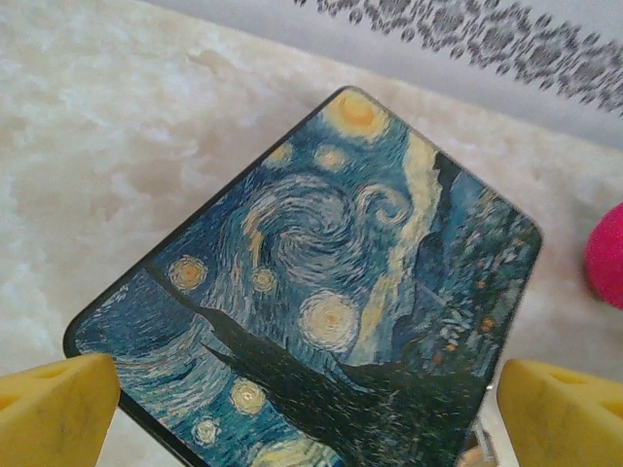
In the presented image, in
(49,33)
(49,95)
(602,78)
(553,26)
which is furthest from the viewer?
(602,78)

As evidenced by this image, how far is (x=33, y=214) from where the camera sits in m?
0.260

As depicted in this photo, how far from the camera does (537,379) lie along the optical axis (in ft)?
0.260

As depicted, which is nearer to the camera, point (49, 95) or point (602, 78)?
point (49, 95)

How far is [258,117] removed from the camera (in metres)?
0.353

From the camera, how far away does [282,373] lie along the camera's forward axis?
17.6cm

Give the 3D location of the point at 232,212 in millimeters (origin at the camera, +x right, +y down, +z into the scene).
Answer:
(-39, -13, 206)

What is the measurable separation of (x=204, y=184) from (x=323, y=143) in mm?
112

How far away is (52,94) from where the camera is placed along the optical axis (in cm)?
30.5

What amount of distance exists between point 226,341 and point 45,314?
0.456 ft

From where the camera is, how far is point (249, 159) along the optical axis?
329 mm

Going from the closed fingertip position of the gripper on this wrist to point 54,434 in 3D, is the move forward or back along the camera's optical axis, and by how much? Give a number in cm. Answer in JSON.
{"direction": "back", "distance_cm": 2.1}

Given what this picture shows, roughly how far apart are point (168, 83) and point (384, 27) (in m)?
0.229

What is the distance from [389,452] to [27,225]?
26.3 centimetres

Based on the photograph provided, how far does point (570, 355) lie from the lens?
33.1 centimetres

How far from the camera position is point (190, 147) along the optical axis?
0.319 m

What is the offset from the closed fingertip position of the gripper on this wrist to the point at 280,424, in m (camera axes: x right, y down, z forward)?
(-0.011, 0.048, 0.073)

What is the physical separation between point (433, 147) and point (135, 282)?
21.3cm

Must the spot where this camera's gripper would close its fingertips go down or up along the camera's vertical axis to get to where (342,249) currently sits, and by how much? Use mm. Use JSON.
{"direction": "up", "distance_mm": 27}

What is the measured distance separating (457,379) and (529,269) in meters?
0.097

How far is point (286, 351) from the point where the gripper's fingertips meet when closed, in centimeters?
9.0

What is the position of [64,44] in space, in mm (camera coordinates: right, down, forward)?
(-210, -168, 330)

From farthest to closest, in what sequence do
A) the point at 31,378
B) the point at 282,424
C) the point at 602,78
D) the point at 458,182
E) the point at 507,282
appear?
the point at 602,78
the point at 458,182
the point at 507,282
the point at 282,424
the point at 31,378

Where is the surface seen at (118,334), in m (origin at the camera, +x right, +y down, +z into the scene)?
(-0.081, 0.042, 0.165)

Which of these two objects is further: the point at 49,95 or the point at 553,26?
the point at 553,26

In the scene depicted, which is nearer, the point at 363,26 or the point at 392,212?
the point at 392,212

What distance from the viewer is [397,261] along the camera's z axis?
0.221m
